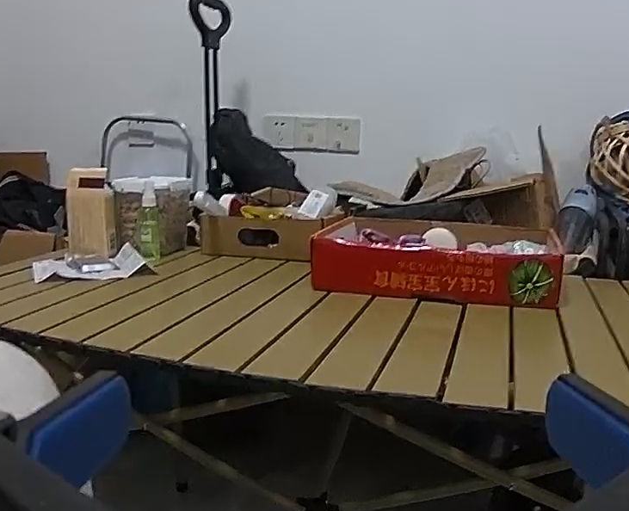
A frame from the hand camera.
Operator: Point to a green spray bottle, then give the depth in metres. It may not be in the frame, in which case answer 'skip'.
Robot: (150, 223), 1.031 metres
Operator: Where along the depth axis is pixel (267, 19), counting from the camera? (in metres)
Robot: 1.636 metres
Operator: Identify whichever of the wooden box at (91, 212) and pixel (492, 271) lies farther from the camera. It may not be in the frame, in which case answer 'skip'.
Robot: The wooden box at (91, 212)
